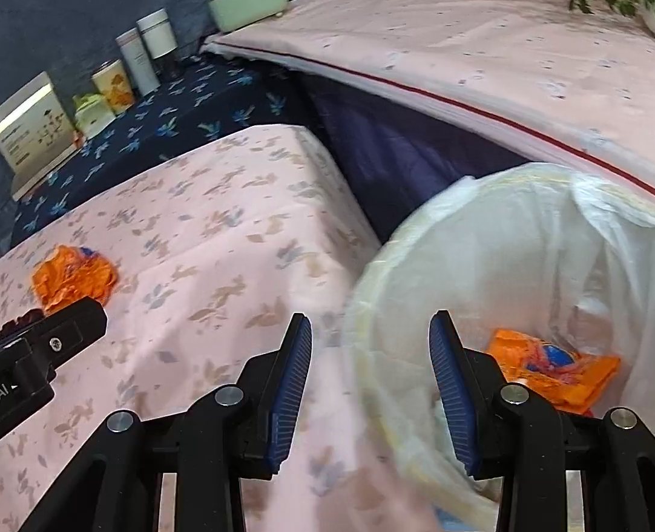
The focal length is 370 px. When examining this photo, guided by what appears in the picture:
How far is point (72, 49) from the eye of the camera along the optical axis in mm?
694

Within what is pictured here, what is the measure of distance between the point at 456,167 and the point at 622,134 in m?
0.39

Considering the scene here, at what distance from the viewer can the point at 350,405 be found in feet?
0.64

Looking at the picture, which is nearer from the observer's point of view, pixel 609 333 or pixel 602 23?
pixel 609 333

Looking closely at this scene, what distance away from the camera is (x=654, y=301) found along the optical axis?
0.21 meters

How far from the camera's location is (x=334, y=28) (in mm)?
583

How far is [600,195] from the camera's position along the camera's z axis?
0.722 feet

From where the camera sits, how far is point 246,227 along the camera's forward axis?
1.031ft

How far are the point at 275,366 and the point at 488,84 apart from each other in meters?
0.33

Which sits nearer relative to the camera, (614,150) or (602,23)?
(614,150)

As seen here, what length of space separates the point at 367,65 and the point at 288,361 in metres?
0.41

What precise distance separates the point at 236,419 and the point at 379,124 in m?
0.70

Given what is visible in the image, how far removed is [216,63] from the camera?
868mm

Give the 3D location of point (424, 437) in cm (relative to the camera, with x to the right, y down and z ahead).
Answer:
(4.6, 8.7, 16.9)

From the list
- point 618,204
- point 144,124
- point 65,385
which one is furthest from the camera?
point 144,124

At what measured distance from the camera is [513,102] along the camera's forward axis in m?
0.28

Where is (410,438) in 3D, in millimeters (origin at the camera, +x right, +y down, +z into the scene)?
(38, 85, 166)

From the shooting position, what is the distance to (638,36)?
0.34 meters

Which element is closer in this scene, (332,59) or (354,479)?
(354,479)

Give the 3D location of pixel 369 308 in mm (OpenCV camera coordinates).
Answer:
(24, 25, 219)

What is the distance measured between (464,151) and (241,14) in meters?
0.63

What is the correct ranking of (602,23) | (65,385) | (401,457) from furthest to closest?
(602,23) > (65,385) > (401,457)

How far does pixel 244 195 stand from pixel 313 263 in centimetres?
12.3
